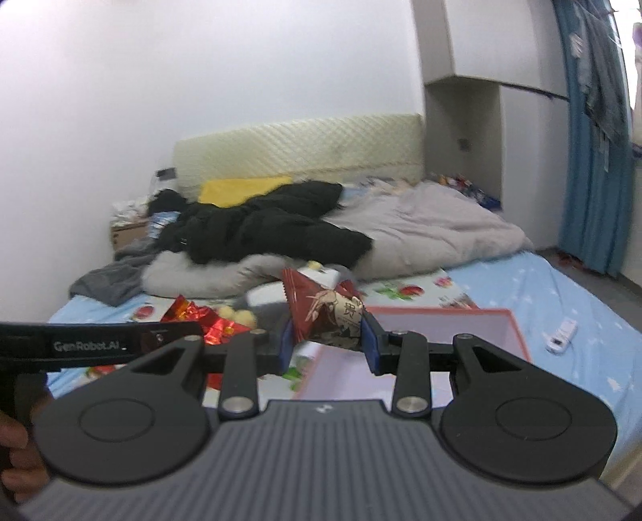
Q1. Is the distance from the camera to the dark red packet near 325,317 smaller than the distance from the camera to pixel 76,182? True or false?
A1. true

